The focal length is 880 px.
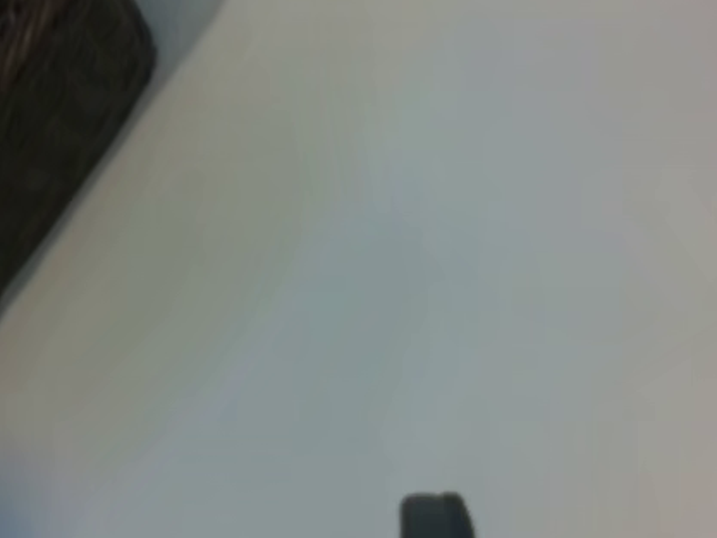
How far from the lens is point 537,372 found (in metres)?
0.321

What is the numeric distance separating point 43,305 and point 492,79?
0.235m

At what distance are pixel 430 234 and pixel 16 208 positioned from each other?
182mm

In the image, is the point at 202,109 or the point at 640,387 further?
the point at 202,109

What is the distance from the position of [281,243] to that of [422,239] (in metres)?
0.064

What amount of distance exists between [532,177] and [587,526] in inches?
5.12

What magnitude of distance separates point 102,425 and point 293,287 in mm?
106

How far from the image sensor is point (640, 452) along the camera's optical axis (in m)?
0.299

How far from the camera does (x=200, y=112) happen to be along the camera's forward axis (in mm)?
420

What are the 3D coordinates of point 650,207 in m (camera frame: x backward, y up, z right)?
(-0.327, 0.022, 0.105)

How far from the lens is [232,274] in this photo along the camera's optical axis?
385 mm

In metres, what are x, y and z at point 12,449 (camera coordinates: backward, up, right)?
(-0.400, -0.083, -0.159)

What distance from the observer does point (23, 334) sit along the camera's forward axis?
0.420m

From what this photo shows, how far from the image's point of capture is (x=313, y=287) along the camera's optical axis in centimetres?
36.7

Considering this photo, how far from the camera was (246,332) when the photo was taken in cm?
37.2

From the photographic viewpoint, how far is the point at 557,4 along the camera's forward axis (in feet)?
1.206

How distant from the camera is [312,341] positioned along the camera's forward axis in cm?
35.9

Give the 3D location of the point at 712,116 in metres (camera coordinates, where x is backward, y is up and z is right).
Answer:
(-0.330, 0.055, 0.127)

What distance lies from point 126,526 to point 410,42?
0.785 ft
